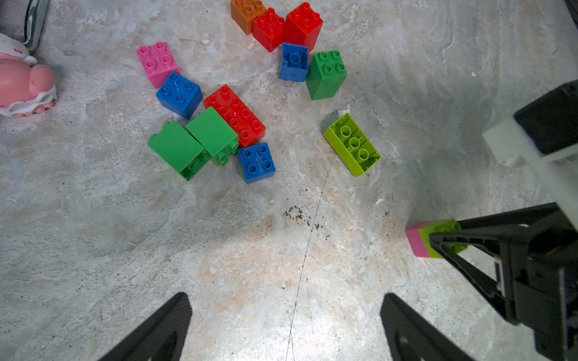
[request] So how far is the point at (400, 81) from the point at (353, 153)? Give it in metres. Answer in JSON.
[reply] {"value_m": 0.147}
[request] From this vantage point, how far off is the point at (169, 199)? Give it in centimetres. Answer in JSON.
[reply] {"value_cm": 20.5}
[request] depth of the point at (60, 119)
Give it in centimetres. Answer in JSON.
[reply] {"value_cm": 20.1}
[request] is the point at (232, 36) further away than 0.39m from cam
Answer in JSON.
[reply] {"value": false}
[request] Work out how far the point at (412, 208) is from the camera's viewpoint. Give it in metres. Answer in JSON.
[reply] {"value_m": 0.256}
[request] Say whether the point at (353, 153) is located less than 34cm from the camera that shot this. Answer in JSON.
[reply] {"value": true}
